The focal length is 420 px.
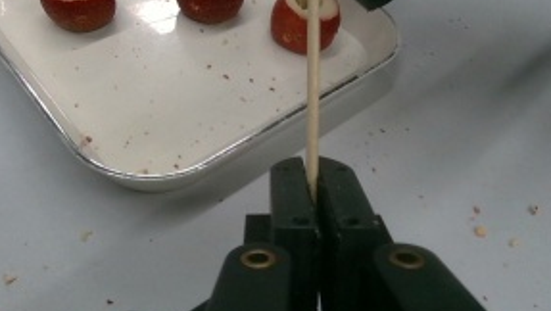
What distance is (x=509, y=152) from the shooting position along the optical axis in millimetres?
182

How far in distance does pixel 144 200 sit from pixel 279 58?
0.294ft

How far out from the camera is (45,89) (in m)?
0.155

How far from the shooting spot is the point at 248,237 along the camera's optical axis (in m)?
0.082

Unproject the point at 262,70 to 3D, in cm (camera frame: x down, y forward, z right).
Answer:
(-3.7, 18.1, -0.6)

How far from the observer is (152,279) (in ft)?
0.401

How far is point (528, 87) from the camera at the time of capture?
214 millimetres

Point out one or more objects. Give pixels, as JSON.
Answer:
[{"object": "thin wooden skewer", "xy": [311, 83]}]

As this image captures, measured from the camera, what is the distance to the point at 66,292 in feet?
0.379

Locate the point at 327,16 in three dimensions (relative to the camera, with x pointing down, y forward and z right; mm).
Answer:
(-60, 181, 22)

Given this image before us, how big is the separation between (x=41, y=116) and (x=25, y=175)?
0.086 ft

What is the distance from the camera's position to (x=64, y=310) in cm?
11.3

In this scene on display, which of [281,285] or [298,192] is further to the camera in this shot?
[298,192]

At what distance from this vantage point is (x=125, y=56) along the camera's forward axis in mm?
172

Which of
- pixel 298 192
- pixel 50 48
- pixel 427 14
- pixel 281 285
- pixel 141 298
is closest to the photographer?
pixel 281 285

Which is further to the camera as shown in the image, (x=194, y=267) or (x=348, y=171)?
(x=194, y=267)

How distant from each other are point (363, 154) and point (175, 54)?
8.9cm

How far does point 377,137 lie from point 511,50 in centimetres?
11.5
